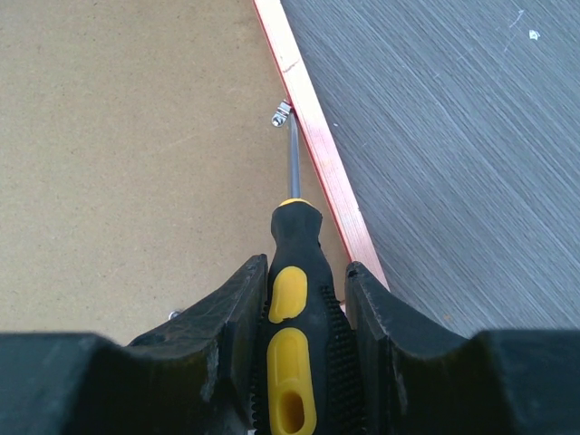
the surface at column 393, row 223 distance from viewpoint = 242 millimeters.
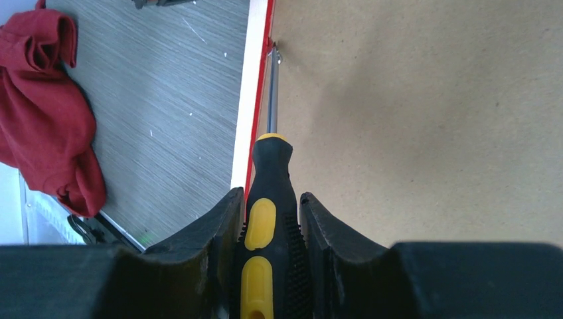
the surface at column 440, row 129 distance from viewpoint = 181 millimeters.
